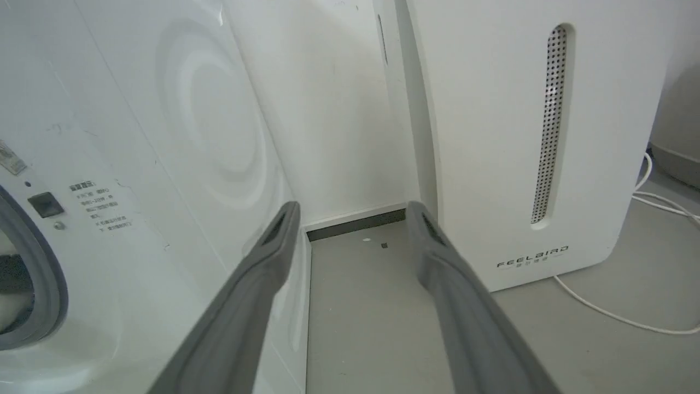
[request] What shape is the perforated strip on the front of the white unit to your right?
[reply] a long, narrow rounded slot
[request] distance the white FEELBIRD appliance at (519, 136) and the spot at pixel (410, 138)
[reply] Roughly 6 inches
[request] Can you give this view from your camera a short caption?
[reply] Gripper facing a gap between white appliances
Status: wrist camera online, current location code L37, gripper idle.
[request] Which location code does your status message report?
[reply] L37
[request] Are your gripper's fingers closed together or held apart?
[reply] held apart
